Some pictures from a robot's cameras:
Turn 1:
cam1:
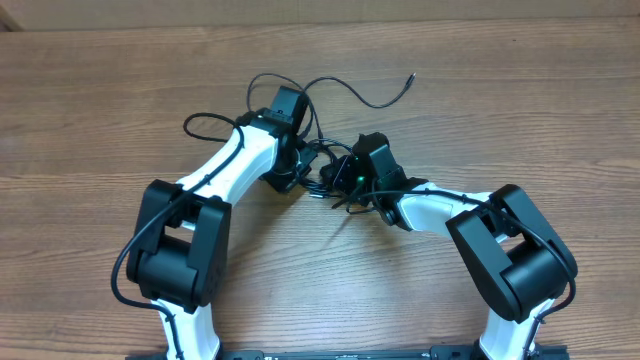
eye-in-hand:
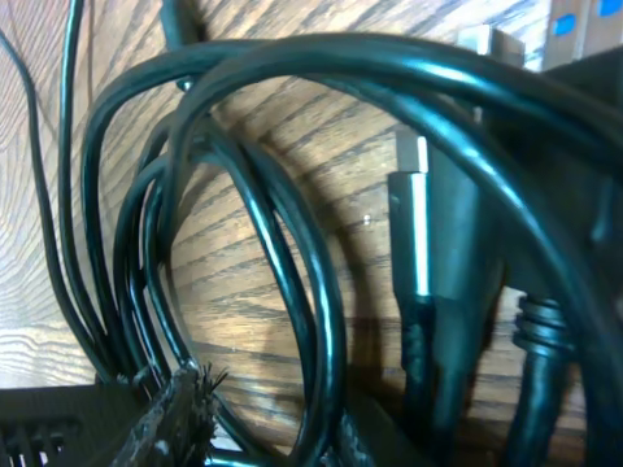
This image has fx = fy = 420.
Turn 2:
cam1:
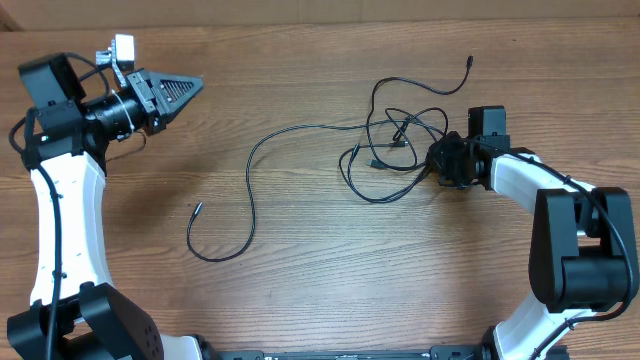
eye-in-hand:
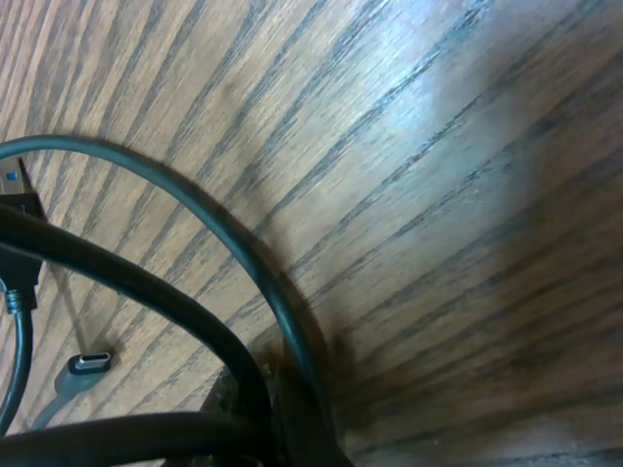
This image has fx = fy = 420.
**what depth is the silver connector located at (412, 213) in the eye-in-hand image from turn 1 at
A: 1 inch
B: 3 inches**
B

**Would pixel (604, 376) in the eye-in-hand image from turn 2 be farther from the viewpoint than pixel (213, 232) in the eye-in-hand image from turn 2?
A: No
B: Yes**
A

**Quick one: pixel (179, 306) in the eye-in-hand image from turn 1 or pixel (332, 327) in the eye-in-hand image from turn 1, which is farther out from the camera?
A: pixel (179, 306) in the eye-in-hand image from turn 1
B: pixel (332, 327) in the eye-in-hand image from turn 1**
A

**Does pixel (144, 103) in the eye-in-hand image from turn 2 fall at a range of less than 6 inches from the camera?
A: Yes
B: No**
A

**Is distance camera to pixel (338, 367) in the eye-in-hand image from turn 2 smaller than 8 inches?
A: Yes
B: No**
A

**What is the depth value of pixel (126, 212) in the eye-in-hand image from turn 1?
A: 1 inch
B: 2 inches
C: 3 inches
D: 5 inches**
D

